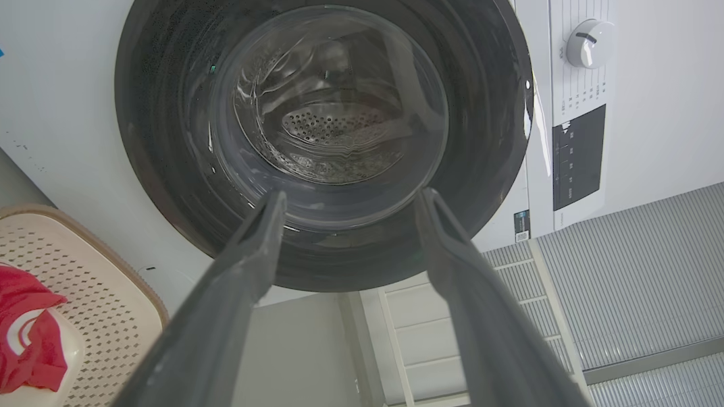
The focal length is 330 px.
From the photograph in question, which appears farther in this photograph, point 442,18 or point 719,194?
point 719,194

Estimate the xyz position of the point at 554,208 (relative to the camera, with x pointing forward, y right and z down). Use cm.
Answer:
(54.4, 31.3, 0.7)

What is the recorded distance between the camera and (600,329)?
1.719m

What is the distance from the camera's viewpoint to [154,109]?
1.232ft

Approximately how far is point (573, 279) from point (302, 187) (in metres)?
1.780

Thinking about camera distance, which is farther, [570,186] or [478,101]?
[570,186]

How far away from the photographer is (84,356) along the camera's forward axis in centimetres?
49.8

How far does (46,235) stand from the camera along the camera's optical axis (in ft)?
1.316

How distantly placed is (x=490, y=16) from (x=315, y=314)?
4.675 feet

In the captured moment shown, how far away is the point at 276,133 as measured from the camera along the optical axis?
0.494 m

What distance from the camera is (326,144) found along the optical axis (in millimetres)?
509

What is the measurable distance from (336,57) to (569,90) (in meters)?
0.315

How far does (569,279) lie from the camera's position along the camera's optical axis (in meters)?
1.781

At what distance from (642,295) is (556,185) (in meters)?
1.696

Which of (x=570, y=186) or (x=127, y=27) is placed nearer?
(x=127, y=27)

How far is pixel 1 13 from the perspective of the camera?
33.3cm

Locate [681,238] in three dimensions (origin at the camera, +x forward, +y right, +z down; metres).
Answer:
(1.677, 1.633, 0.182)

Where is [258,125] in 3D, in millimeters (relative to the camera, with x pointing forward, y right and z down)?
(483, -155, -116)

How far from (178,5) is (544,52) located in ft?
1.389

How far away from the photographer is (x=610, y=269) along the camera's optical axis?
174.1cm

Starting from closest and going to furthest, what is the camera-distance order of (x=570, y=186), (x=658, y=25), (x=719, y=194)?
(x=658, y=25), (x=570, y=186), (x=719, y=194)

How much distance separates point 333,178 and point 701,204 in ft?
6.935

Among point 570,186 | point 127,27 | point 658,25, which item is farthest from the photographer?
point 570,186
